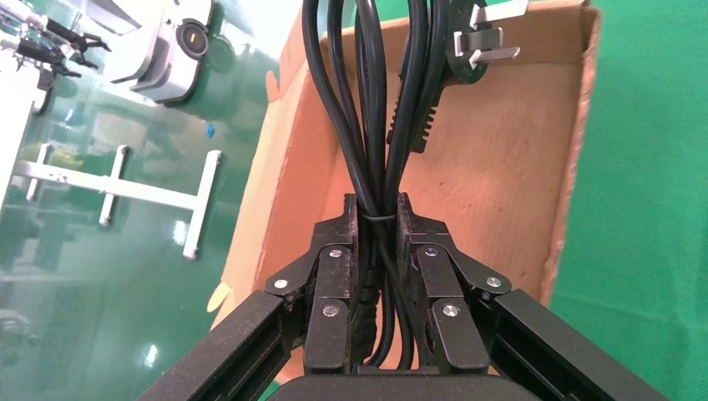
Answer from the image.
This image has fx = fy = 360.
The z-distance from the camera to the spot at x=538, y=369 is 89 millimeters.
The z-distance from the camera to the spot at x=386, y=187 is 147 millimeters.
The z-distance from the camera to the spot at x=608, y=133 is 212 millimeters.
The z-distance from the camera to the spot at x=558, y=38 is 213 millimeters.
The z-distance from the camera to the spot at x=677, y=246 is 186 millimeters.
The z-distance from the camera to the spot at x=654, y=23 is 208 millimeters.
